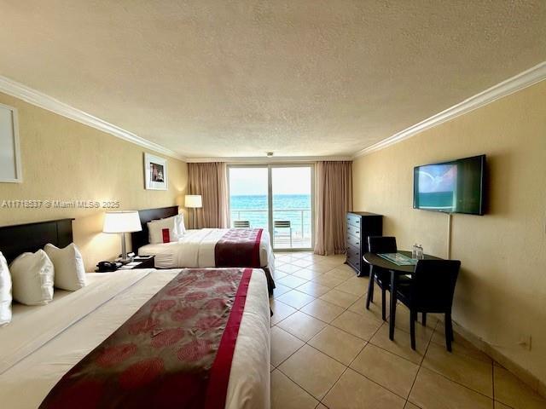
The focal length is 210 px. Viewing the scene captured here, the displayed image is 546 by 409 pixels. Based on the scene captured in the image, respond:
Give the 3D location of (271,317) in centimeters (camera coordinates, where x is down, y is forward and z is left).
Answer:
(138, 255, 2)

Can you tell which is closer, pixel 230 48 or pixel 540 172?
pixel 230 48

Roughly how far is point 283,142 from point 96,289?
3064 millimetres

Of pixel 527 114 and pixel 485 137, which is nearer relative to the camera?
pixel 527 114

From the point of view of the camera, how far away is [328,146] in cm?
401

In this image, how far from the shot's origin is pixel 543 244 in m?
1.55

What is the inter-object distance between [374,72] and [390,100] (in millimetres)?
620

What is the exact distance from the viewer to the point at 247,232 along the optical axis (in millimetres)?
4008

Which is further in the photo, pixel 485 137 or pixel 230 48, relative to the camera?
pixel 485 137

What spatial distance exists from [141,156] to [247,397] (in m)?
3.63

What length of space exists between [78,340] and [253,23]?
1965 millimetres

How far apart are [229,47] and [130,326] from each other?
1.79 metres

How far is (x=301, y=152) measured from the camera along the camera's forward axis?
4.45m

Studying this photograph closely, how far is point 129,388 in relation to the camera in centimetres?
85

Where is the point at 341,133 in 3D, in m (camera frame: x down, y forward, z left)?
(-1.06, 3.11, -1.02)

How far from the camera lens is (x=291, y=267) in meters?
4.24

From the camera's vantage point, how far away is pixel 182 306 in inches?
58.9

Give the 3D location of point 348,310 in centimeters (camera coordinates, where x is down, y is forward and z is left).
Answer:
(136, 267, -96)

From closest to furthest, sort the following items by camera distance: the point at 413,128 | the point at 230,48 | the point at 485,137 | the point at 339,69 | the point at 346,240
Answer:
the point at 230,48 < the point at 339,69 < the point at 485,137 < the point at 413,128 < the point at 346,240

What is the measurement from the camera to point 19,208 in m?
1.73

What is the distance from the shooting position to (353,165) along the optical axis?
5.05m

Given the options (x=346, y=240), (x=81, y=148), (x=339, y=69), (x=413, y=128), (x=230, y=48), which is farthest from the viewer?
(x=346, y=240)

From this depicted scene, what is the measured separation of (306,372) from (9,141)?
306 cm
